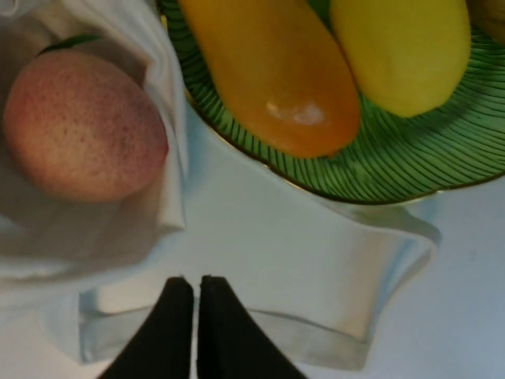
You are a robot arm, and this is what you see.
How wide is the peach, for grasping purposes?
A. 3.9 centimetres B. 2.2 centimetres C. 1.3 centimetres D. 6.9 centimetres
D
